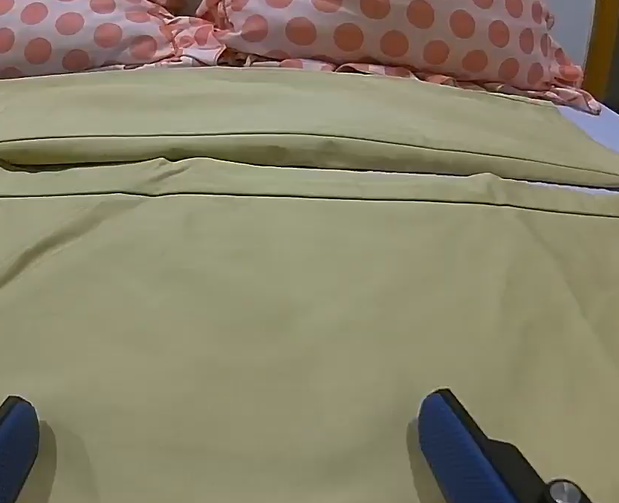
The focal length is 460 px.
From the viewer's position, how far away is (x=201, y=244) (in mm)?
174

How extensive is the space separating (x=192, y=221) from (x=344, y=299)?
0.239ft

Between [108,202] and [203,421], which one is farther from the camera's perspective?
[108,202]

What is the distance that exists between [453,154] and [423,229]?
0.078m

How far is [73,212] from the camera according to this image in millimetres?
183

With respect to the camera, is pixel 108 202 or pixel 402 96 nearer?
pixel 108 202

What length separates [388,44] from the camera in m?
0.404

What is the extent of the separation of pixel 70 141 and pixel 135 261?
0.354 ft

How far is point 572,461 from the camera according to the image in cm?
11.0

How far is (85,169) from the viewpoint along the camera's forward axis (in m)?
0.214

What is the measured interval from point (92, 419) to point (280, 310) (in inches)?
2.73

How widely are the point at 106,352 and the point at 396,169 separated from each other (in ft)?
0.587

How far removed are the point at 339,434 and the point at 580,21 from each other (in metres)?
0.809

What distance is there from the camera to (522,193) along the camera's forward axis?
238mm

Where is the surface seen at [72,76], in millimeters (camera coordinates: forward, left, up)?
(354, 208, 163)

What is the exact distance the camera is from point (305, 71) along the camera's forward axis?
1.233ft

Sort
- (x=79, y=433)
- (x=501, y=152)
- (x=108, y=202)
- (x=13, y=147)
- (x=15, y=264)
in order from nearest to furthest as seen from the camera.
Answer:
(x=79, y=433) → (x=15, y=264) → (x=108, y=202) → (x=13, y=147) → (x=501, y=152)

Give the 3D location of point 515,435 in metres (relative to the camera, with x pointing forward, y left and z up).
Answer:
(0.117, -0.062, -0.052)

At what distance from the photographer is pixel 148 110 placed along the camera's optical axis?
0.290 metres

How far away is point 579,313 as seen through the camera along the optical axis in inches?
6.46

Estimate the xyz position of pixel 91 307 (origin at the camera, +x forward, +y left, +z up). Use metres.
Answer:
(0.140, 0.072, -0.019)

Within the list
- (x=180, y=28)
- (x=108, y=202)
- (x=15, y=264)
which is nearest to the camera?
(x=15, y=264)

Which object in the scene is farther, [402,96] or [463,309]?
[402,96]
